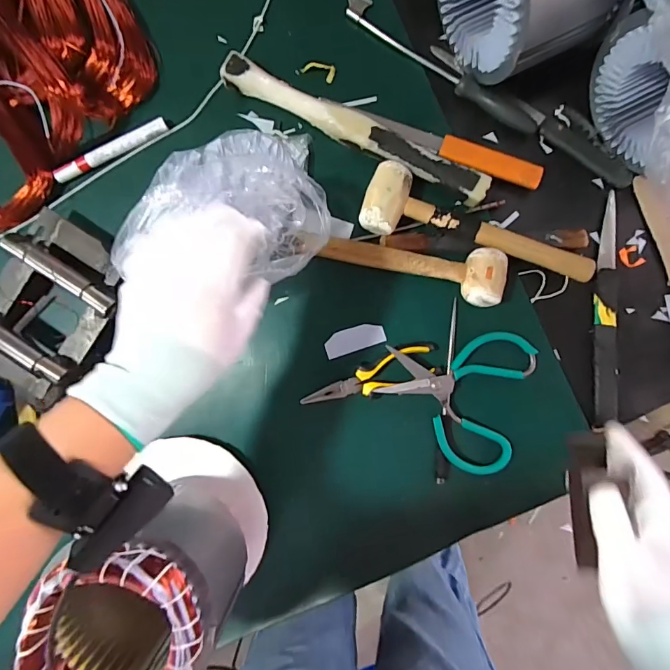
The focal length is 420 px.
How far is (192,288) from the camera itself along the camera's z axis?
28.2 centimetres

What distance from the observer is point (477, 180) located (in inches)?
18.16

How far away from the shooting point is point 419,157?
460 millimetres

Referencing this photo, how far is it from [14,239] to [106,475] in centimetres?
34.7

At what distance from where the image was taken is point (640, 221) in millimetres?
491

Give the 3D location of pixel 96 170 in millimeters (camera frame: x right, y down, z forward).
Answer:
(-284, -196, 500)

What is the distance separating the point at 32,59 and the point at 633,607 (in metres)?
0.727

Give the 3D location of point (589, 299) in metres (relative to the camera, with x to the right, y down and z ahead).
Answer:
(0.295, -0.042, 0.483)

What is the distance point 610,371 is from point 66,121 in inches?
26.07

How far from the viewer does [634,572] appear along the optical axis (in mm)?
312

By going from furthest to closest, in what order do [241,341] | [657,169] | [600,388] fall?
[600,388]
[657,169]
[241,341]

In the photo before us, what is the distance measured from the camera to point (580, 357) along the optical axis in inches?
19.28

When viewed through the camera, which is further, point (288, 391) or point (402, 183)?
point (288, 391)

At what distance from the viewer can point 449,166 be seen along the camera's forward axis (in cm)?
46.1

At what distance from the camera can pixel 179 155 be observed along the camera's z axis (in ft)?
1.466

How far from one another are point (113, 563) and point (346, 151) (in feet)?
1.508

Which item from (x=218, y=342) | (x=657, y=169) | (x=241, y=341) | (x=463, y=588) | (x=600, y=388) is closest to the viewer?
(x=218, y=342)

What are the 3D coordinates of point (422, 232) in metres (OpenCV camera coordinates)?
(0.099, -0.117, 0.473)

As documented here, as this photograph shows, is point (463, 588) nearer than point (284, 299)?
No

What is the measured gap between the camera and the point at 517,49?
404 mm

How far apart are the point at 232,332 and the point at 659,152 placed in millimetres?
404

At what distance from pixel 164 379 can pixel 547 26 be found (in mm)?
502

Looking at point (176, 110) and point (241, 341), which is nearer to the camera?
point (241, 341)
